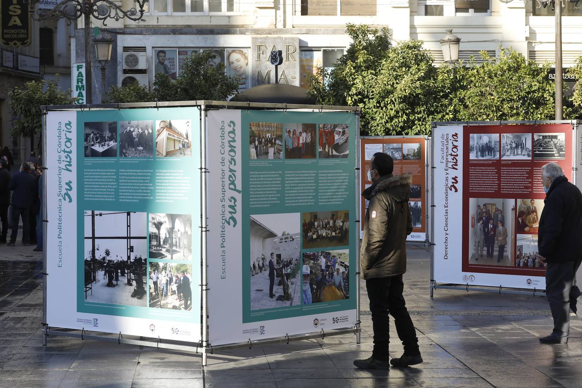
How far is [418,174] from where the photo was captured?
1745cm

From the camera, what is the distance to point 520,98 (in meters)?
22.1

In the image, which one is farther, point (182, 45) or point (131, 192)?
point (182, 45)

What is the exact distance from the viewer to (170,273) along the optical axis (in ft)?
23.2

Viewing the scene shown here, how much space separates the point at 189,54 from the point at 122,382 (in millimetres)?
23390

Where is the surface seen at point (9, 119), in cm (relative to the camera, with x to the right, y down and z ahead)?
(-1580, -420, 4375)

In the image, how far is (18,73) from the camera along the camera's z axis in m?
43.3

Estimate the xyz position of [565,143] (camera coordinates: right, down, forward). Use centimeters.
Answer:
(364, -67, 1031)

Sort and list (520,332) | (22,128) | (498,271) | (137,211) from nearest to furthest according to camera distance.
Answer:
(137,211) → (520,332) → (498,271) → (22,128)

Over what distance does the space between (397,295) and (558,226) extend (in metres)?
1.99

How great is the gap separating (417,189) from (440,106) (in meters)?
4.63

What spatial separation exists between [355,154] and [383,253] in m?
1.32

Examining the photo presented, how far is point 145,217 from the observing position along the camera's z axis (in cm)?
717

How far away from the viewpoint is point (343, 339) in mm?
8367

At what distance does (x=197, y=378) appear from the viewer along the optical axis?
6.72 metres

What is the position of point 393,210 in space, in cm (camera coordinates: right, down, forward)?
(92, 15, 698)

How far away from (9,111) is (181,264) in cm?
3977

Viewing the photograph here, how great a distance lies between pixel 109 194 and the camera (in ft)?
24.3

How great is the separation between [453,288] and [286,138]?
466 centimetres

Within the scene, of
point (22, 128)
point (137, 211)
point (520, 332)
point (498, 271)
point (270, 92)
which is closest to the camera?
point (137, 211)

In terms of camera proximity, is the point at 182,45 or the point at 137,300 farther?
the point at 182,45

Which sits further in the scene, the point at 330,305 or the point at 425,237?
the point at 425,237

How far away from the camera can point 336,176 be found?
770cm
